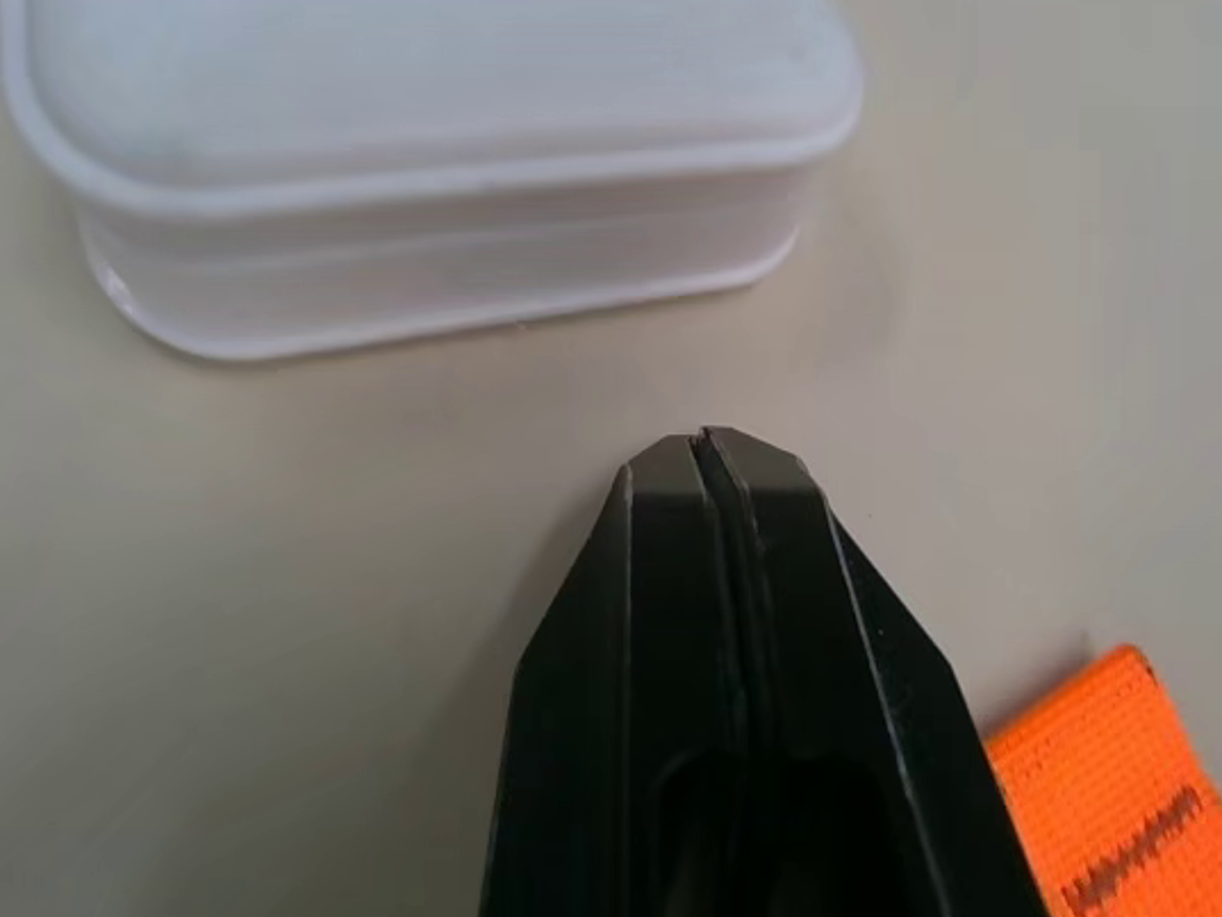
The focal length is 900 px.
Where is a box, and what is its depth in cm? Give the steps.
Pixel: (415, 85)
Opposite edges: (12, 110), (859, 110)
Size in pixels = 859 - 12 = 847 px
Physical size: about 8.1 cm
Distance from the camera = focal length * physical size / size in pixels = 900 * 8.1 / 847 = 8.6 cm
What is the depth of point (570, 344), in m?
0.108
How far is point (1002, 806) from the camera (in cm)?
5.6
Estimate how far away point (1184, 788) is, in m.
0.093
